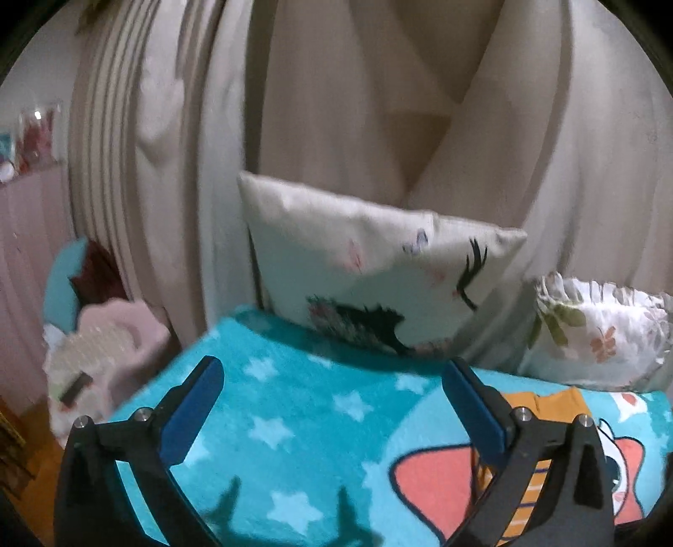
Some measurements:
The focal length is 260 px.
[INFO] depth reading for the spot at pixel <176, 471> (mm): 209
[INFO] the spot at pixel <243, 296> depth estimate (mm): 525
[INFO] direct distance the spot at pixel <176, 471>–the spot at pixel <184, 125> (mm): 564
[INFO] the spot at pixel <311, 215> depth (mm): 297
[INFO] the spot at pixel <184, 125> z distance from camera (mm): 370
[INFO] depth reading for the spot at pixel <338, 345> (mm): 444
[INFO] 3D dist the spot at pixel <332, 118> to the spot at pixel <335, 484> (mm): 484
[INFO] which farther the spot at pixel <335, 484> vs the spot at pixel <332, 118>: spot at pixel <332, 118>
